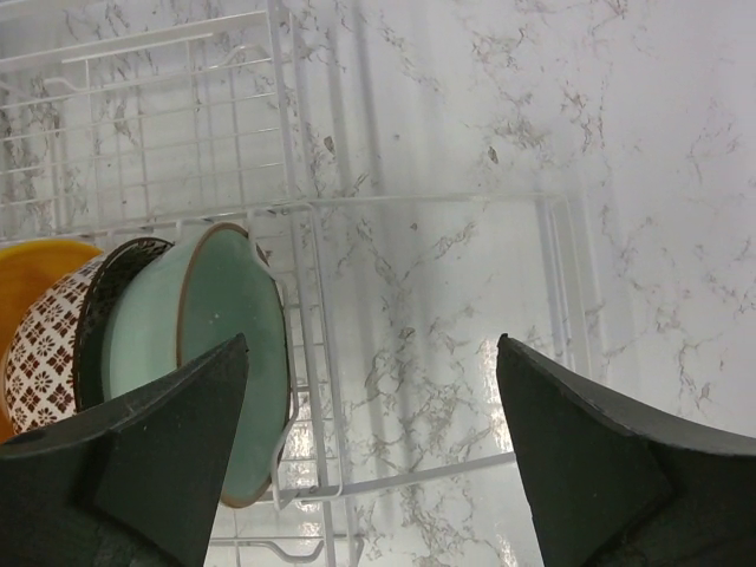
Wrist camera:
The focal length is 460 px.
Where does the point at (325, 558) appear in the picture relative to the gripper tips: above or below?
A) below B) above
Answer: A) below
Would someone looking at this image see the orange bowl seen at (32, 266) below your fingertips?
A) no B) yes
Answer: A) no
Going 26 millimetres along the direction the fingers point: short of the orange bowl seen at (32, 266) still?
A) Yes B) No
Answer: A) Yes
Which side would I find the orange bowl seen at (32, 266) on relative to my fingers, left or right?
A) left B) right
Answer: A) left
